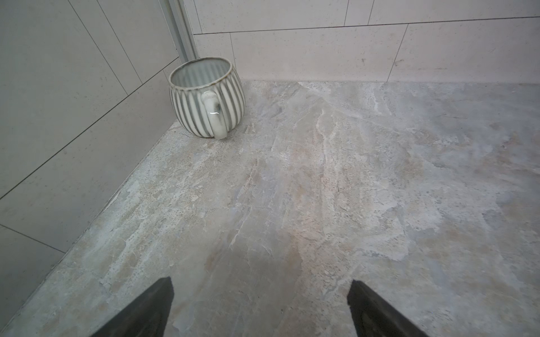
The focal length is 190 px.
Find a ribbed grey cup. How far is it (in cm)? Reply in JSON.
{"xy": [207, 93], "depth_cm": 21.5}
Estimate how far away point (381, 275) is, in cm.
14.9
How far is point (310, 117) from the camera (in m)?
0.29
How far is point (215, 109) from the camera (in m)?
0.22
